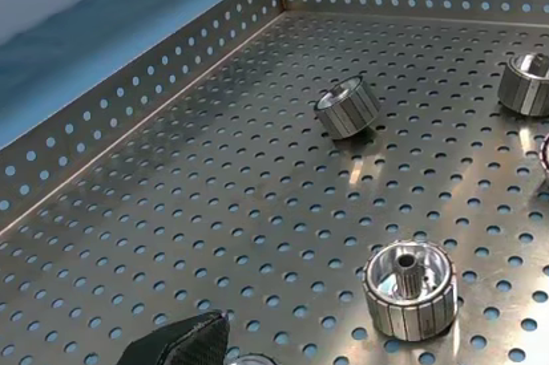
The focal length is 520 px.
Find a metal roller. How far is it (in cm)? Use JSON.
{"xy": [536, 80], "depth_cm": 27.9}
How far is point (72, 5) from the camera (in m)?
0.577
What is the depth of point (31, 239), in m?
0.301
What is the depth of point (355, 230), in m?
0.258
